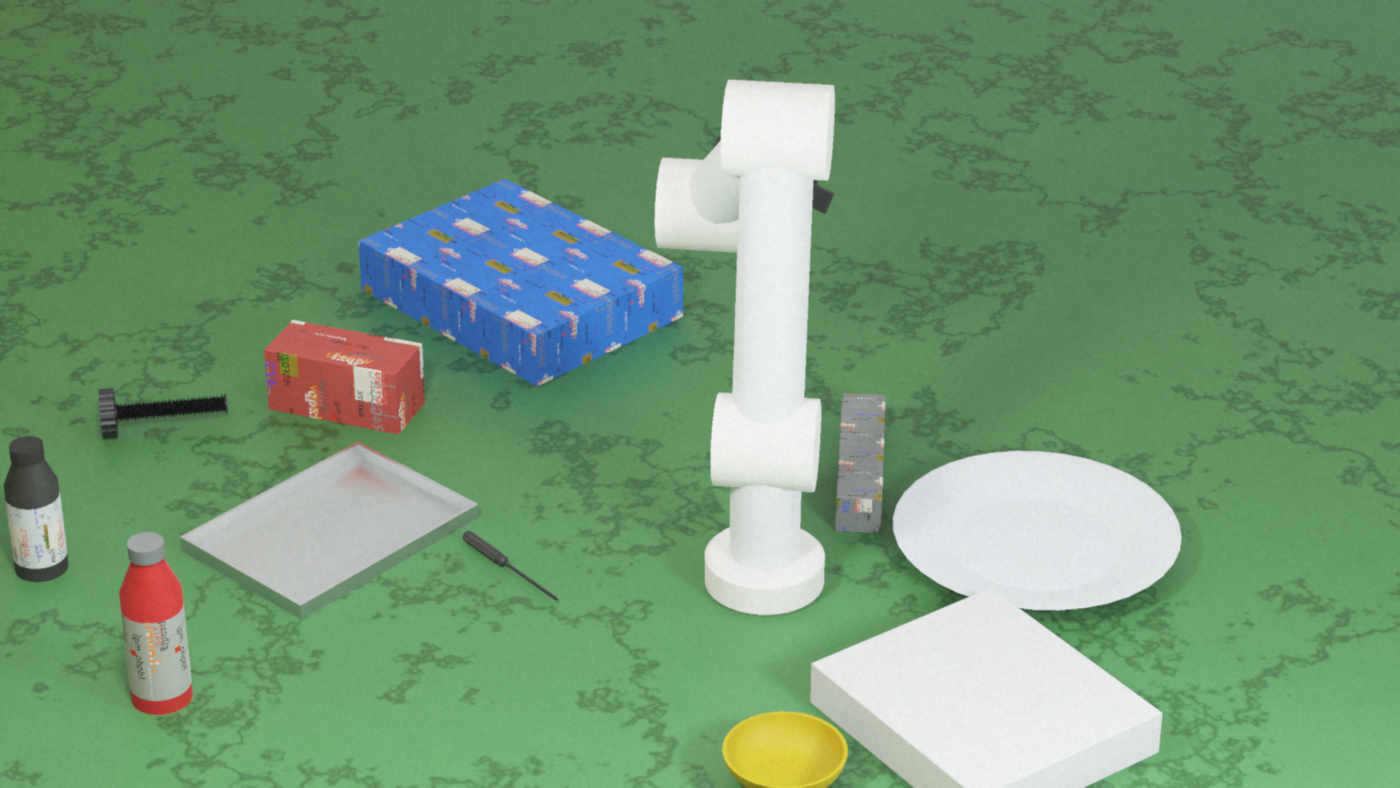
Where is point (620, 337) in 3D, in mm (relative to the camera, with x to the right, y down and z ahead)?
(-80, -57, 3152)

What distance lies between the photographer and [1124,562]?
2.814 meters

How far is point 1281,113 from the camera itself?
3.623 m

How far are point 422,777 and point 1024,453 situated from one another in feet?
2.326

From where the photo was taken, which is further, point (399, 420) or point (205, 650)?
point (399, 420)

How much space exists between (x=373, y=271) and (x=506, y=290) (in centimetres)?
17.2

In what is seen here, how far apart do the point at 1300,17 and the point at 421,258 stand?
1.266 meters

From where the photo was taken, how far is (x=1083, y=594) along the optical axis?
2764mm

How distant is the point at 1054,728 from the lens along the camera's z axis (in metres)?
2.545

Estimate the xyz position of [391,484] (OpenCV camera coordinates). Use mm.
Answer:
(-290, 85, 2931)

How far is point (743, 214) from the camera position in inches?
104.09

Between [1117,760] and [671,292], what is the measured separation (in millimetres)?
833

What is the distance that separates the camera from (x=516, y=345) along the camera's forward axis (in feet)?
10.137

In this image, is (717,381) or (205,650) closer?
(205,650)

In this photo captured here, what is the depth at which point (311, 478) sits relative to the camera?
2.936 metres

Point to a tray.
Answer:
(329, 529)

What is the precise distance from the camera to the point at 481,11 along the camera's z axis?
3.867 metres

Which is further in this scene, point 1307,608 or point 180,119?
point 180,119

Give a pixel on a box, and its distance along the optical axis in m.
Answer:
(345, 376), 2.999 m
